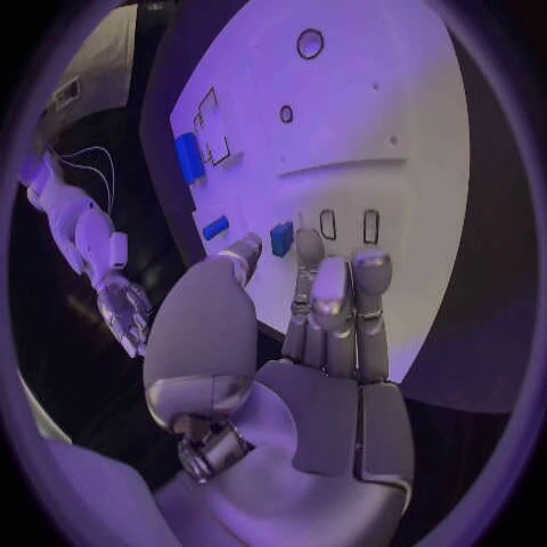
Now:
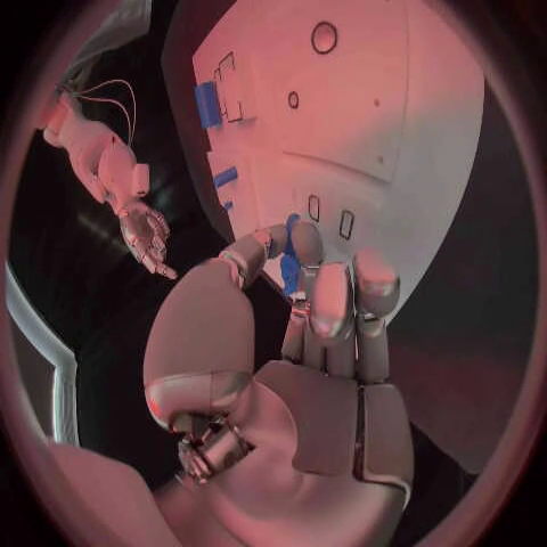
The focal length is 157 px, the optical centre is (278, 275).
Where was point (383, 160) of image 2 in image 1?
[395, 139]
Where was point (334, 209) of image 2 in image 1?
[352, 216]
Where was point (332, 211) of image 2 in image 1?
[350, 220]
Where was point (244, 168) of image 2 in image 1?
[235, 213]
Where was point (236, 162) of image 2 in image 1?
[225, 210]
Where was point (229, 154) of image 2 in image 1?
[216, 204]
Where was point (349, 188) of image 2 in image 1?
[364, 185]
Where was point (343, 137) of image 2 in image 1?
[349, 131]
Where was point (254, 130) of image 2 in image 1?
[244, 165]
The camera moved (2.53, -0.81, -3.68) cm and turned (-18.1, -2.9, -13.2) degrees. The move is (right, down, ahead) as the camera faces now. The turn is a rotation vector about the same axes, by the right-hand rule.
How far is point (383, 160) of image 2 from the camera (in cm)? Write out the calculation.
Match in image 1: (395, 139)
Lens distortion: too large to triangulate
Estimated depth ~ 8.1 cm
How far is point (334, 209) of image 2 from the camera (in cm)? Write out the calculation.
Match in image 1: (352, 216)
Lens distortion: too large to triangulate
Estimated depth ~ 13.6 cm
